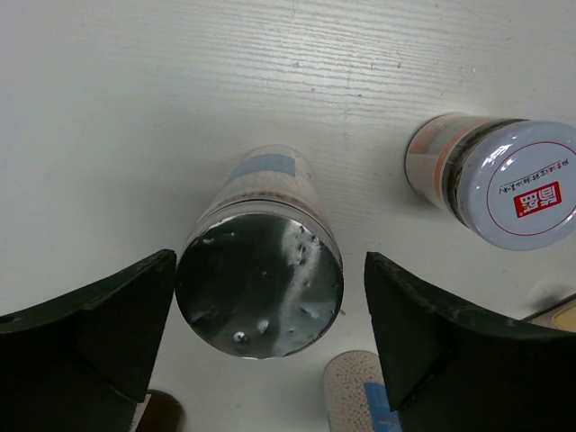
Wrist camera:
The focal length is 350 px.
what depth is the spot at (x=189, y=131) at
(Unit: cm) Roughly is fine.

25 centimeters

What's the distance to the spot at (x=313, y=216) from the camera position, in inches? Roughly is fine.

5 inches

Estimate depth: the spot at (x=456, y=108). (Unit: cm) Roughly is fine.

24 centimeters

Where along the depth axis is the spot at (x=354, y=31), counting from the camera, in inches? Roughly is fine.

9 inches

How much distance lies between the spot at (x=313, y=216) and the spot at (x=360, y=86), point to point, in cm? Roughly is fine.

15 centimeters

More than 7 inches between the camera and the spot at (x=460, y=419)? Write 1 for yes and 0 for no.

0

